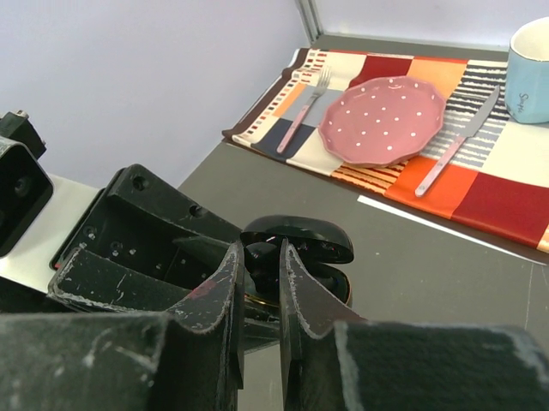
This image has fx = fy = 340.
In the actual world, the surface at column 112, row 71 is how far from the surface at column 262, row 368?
The distance is about 0.511 m.
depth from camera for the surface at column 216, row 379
The camera is 0.057 m from the surface at column 216, row 379.
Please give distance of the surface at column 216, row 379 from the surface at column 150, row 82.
0.633 m
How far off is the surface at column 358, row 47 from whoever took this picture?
I'd estimate 0.717 m.
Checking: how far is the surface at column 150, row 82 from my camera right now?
Around 0.597 m.
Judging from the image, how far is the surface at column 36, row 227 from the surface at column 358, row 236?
About 0.380 m.
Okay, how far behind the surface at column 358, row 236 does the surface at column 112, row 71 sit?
Depth difference is 0.086 m.
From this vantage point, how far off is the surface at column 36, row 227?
The surface at column 36, row 227 sits about 0.162 m away.
